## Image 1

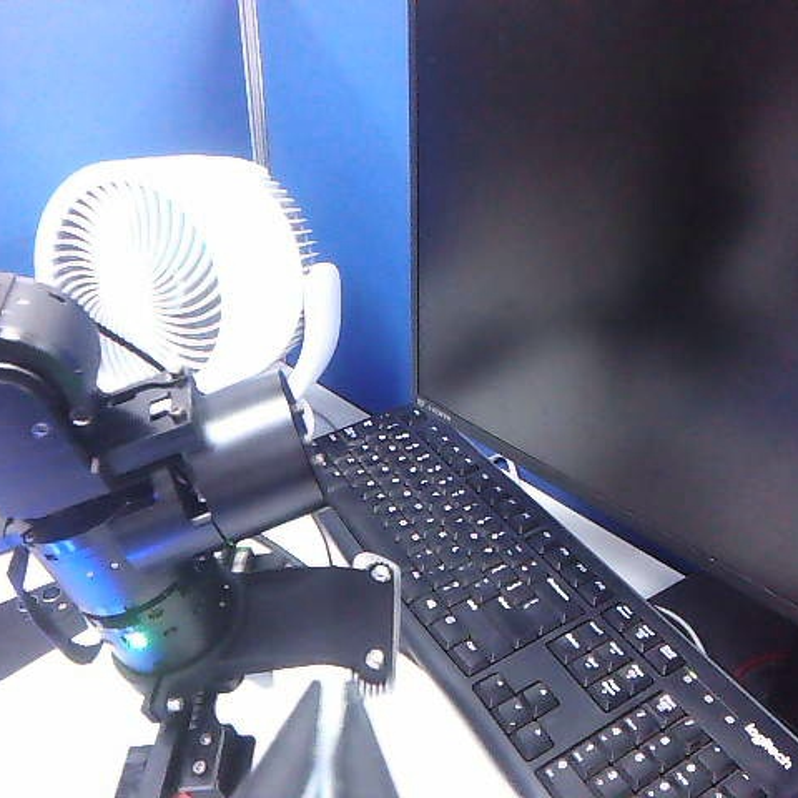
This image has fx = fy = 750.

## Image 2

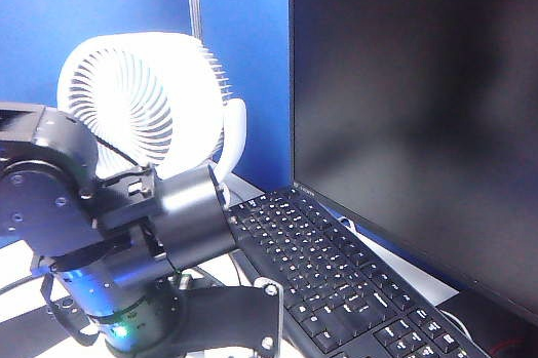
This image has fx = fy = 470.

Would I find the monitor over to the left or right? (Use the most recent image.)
Right.
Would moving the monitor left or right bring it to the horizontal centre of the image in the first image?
Left.
